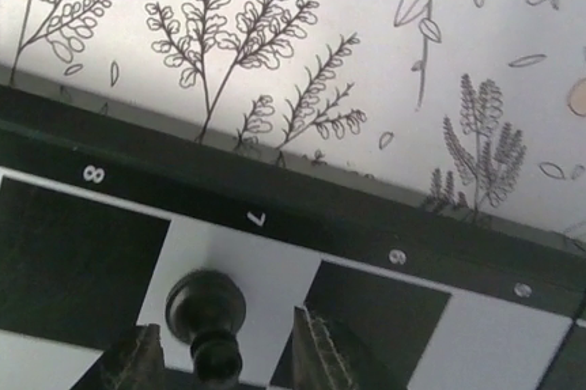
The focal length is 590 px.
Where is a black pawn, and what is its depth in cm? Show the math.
Location: (208, 320)
Opposite edges: (170, 329), (239, 329)
Span in pixels = 239 − 170 = 69 px
Real span ≈ 1.3 cm
Depth = focal length × real span / span in pixels = 590 × 1.3 / 69 = 11.1 cm
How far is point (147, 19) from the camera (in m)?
0.115
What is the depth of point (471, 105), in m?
0.130
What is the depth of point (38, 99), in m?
0.103
